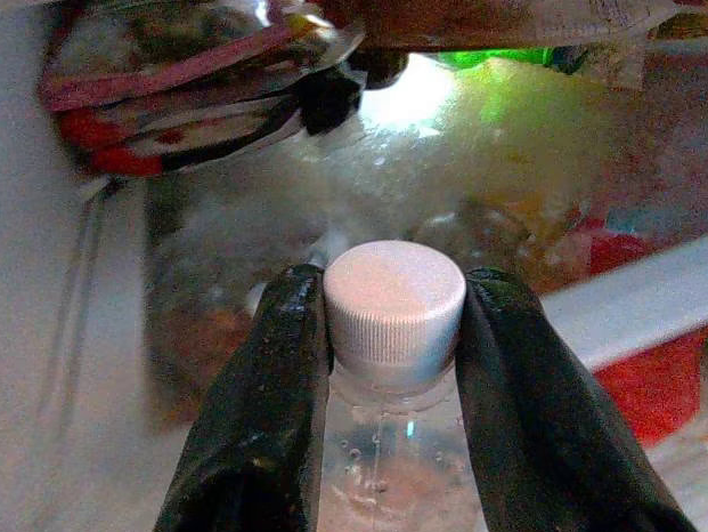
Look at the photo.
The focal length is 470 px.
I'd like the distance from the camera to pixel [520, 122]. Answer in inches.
14.8
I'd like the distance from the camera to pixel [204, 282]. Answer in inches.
10.9
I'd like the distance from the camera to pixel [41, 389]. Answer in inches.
6.3
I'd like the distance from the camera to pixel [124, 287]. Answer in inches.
9.9
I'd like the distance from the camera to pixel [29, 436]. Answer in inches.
5.7
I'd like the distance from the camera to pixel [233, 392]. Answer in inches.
2.5
